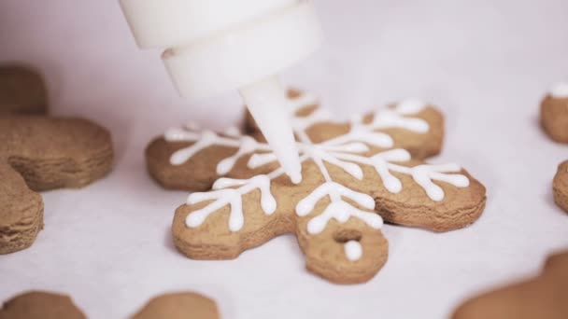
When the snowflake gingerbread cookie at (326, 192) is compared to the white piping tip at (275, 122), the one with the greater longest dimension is the snowflake gingerbread cookie.
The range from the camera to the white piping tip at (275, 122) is 32 centimetres.
